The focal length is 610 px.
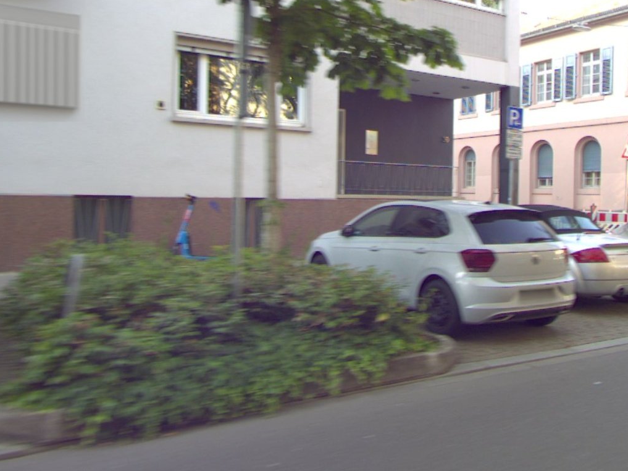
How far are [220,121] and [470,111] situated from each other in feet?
75.6

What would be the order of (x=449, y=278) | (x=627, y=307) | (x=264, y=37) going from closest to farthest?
(x=264, y=37), (x=449, y=278), (x=627, y=307)

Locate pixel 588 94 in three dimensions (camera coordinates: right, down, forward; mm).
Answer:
(11786, -5777, 25443)

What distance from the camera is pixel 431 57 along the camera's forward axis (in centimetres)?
646

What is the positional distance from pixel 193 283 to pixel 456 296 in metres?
2.83

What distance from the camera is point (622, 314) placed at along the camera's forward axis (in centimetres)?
777

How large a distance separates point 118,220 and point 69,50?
2.82 metres

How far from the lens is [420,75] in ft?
47.4

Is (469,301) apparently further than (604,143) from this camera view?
No

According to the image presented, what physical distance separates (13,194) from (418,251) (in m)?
6.58

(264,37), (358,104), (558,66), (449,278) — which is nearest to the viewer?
(264,37)

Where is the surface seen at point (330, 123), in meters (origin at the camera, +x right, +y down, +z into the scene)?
(0.34, -2.22, 12.42)

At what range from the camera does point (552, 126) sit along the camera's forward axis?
27135mm

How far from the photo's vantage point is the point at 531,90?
92.7ft

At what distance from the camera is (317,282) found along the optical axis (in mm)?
5555

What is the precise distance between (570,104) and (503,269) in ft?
75.0

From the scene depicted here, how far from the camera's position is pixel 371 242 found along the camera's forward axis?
7527 mm

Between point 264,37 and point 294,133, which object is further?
point 294,133

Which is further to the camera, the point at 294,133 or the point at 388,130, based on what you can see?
the point at 388,130

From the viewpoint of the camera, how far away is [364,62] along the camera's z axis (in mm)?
7015

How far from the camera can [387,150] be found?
53.3 ft

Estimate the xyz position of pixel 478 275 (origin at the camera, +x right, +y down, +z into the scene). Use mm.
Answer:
(1679, 389, 6198)

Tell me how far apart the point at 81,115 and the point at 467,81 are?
9.51 m
